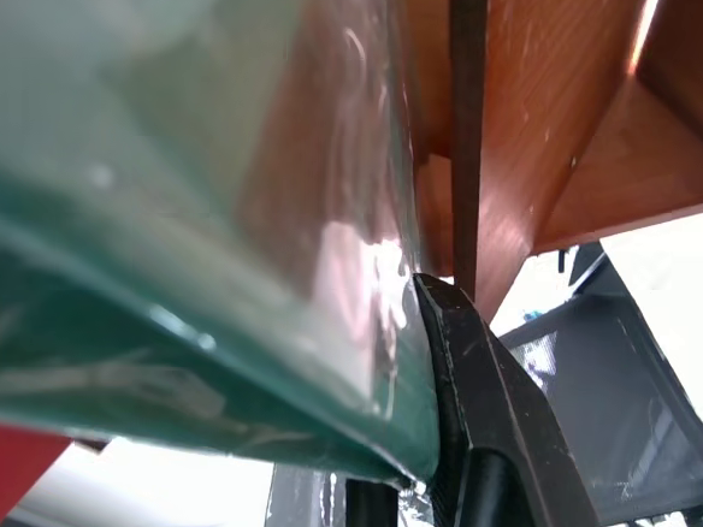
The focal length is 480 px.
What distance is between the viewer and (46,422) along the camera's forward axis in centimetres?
4.9

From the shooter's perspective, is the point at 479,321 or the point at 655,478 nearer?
the point at 479,321

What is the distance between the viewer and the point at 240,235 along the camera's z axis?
61mm

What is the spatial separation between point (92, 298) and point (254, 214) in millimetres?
22

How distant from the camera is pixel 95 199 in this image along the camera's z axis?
48mm

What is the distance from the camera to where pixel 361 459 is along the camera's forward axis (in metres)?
0.064

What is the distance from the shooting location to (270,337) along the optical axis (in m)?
0.060

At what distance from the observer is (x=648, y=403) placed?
65.8cm

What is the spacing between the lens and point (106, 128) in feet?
0.161

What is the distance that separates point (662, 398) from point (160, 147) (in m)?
0.778

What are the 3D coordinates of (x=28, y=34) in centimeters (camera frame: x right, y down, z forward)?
(-3.0, -2.1, 4.4)

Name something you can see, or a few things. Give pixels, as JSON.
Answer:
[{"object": "reddish boards", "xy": [556, 113]}]

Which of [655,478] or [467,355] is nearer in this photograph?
[467,355]

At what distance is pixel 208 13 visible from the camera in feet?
0.205

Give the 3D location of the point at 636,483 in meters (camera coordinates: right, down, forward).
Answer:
(0.400, 0.310, 0.644)

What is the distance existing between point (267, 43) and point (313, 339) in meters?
0.044

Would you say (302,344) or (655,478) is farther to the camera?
(655,478)
